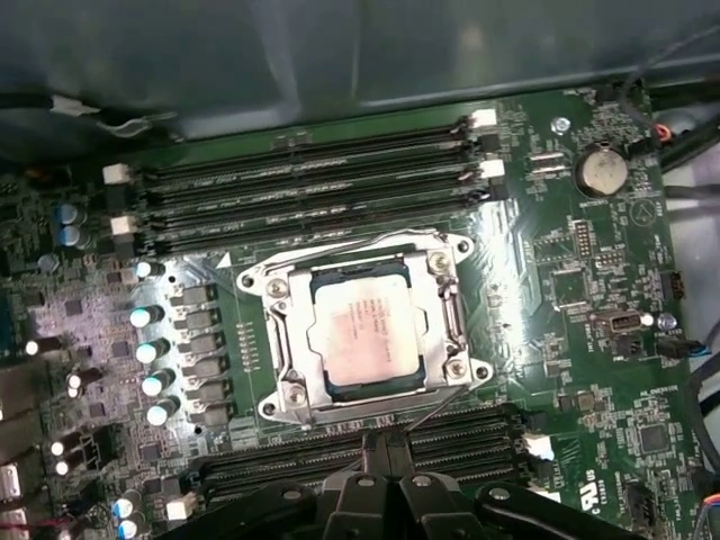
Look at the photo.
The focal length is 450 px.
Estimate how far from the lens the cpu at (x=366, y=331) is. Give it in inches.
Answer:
Approx. 7.4 in
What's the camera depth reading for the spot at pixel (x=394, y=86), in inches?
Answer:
Approx. 6.8 in
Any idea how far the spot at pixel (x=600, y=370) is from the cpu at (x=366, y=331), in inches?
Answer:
Approx. 4.3 in
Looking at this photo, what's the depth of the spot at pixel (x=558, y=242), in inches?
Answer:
Approx. 7.9 in
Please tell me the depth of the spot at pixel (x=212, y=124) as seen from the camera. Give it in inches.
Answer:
Approx. 7.3 in
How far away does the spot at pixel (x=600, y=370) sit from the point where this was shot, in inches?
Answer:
Approx. 7.9 in
